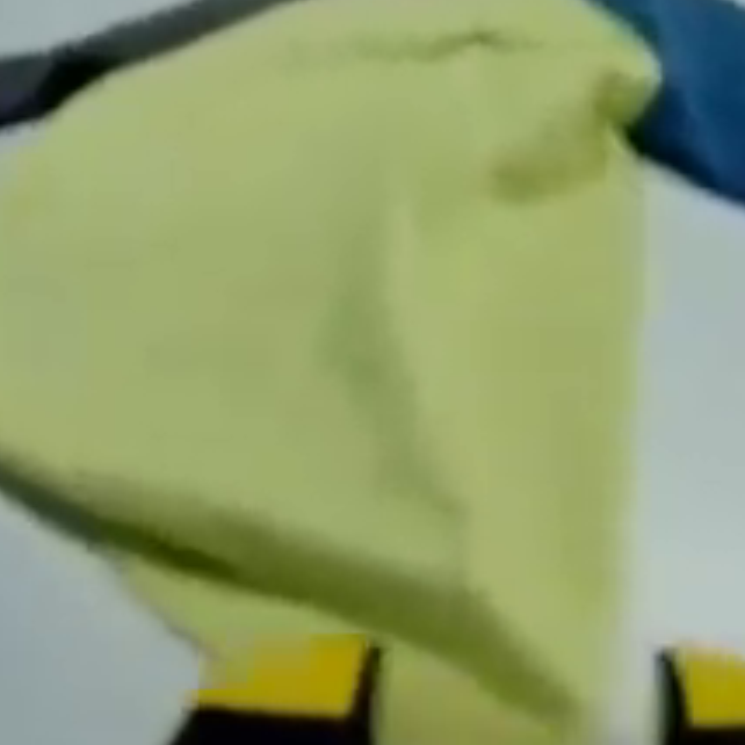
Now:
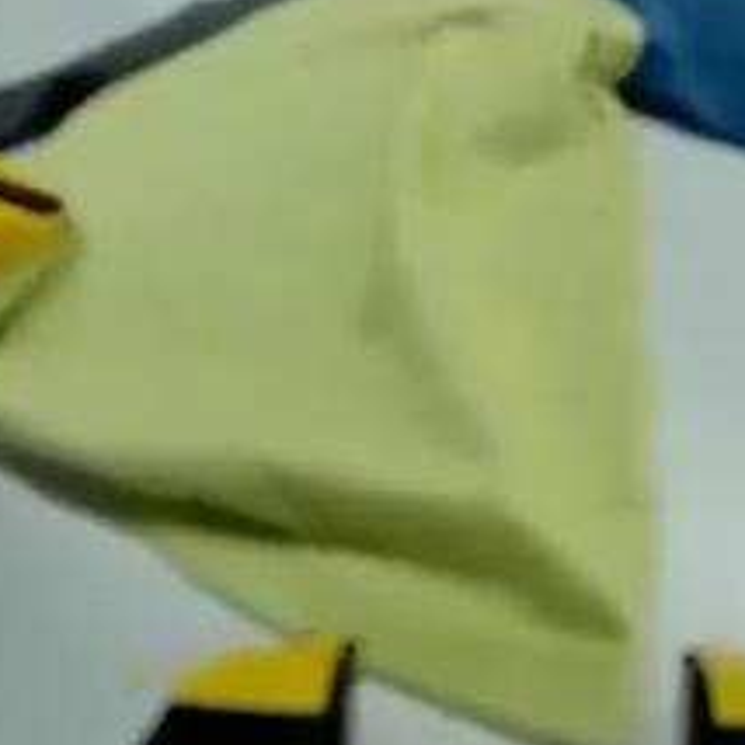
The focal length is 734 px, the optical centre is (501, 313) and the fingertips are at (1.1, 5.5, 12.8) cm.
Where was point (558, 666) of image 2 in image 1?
[502, 741]
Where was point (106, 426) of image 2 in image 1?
[68, 441]
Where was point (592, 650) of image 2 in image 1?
[537, 727]
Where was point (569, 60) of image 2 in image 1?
[581, 95]
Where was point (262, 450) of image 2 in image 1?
[219, 486]
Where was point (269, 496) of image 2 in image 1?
[225, 535]
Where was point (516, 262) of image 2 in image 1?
[503, 310]
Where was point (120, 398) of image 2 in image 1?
[84, 413]
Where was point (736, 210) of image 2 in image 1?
[735, 273]
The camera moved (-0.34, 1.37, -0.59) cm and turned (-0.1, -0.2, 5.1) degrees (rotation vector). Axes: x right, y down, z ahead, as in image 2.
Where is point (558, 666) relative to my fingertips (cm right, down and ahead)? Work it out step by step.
Match in image 1: (502, 741)
Lens distortion: too large to triangulate
Depth by eye ≈ 13.7 cm
Right of the camera ≈ 1.2 cm
Down from the camera ≈ 7.2 cm
From the fingertips = (right, down, depth) - fingertips = (1.2, 7.2, 13.7) - (1.1, 5.5, 12.8) = (0.1, 1.7, 0.9) cm
Between the fingers? maybe
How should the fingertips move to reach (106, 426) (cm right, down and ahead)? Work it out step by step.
Match in image 1: (68, 441)
Lens distortion: too large to triangulate
Depth by eye ≈ 19.9 cm
Right of the camera ≈ -12.1 cm
Down from the camera ≈ 3.4 cm
From the fingertips = (right, down, depth) - fingertips = (-12.1, 3.4, 19.9) - (1.1, 5.5, 12.8) = (-13.2, -2.1, 7.1) cm
Between the fingers? no
